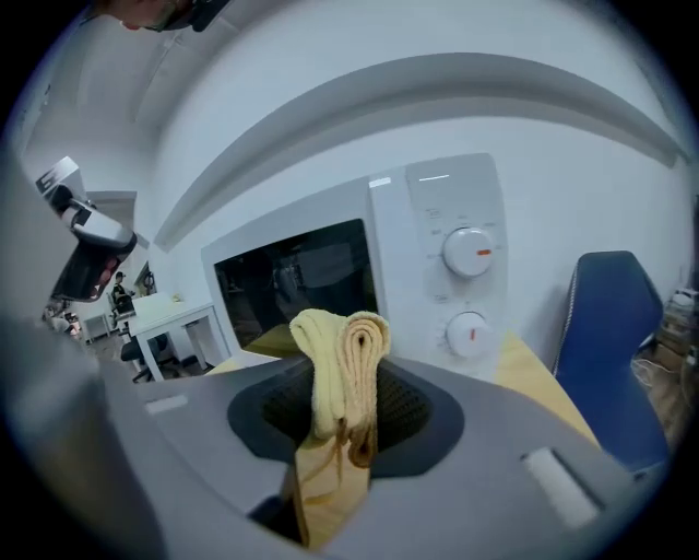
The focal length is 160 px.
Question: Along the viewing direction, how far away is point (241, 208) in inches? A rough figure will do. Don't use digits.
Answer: thirty inches

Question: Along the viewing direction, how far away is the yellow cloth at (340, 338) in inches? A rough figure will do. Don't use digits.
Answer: three inches

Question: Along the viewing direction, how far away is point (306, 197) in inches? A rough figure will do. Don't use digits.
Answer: six inches

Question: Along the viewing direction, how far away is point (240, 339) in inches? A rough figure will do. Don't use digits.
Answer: ten inches

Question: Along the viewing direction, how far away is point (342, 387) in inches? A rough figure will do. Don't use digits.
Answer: three inches

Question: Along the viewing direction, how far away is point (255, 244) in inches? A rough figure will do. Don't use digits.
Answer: eight inches

